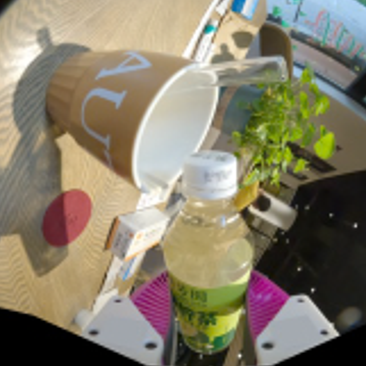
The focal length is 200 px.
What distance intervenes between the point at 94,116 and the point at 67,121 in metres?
0.041

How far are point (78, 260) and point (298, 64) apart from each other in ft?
6.375

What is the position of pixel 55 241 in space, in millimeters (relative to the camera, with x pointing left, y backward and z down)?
(181, -224, 77)

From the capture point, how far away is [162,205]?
0.546 meters

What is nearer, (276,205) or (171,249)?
(171,249)

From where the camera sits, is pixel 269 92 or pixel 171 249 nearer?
pixel 171 249

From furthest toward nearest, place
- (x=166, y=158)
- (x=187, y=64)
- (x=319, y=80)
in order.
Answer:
(x=319, y=80) → (x=166, y=158) → (x=187, y=64)

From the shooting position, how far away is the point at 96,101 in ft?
0.309

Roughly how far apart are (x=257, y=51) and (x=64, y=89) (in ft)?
4.534

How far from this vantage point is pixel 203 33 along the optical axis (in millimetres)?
259

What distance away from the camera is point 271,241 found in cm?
558.7

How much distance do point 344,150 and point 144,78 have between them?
2.988m

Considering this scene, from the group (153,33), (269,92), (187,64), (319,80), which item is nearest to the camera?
(187,64)

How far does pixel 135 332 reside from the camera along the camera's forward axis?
0.217ft

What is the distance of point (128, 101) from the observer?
0.085 metres

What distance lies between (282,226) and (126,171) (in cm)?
557.5

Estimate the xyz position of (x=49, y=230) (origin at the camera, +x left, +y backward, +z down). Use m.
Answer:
(0.176, -0.205, 0.057)

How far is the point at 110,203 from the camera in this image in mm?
315

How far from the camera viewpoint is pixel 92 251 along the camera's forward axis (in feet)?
1.062

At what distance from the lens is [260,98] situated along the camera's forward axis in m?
0.354

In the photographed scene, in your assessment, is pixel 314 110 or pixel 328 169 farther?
pixel 328 169

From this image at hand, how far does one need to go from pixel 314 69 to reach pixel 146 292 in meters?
1.919

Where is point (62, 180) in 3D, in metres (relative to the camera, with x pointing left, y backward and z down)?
(0.142, -0.201, -0.004)
